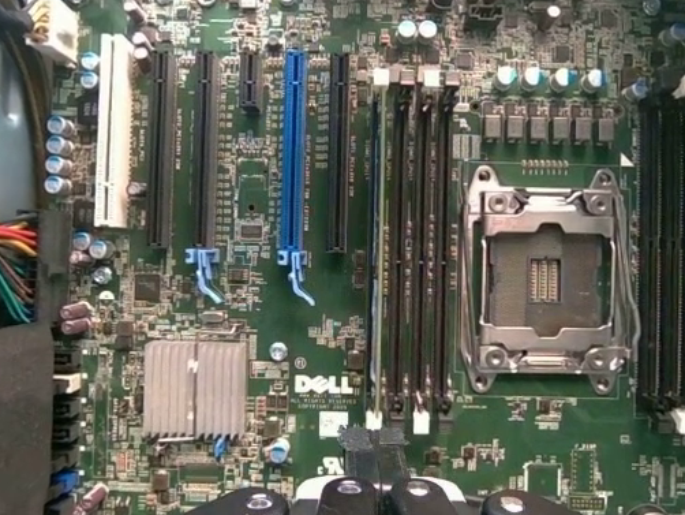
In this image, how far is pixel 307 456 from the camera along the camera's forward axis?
9.82 inches

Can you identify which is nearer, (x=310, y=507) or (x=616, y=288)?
(x=310, y=507)

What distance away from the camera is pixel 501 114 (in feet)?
0.80

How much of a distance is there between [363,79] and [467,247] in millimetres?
91

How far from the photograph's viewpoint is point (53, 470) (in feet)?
0.78

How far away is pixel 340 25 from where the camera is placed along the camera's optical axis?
0.812 ft

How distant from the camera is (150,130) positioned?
24.0cm

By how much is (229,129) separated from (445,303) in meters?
0.13

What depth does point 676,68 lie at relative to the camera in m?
0.24

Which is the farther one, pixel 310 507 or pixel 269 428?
pixel 269 428

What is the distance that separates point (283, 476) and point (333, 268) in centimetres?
9.8

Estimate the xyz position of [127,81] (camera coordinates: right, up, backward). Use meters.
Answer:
(-0.099, 0.081, -0.243)

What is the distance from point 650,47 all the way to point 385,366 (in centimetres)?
19.4

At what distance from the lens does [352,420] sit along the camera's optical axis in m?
0.25

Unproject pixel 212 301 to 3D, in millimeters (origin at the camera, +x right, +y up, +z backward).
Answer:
(-60, -20, -249)

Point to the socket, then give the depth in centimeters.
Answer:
(546,273), 24.5 centimeters

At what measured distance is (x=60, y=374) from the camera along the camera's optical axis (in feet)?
0.81
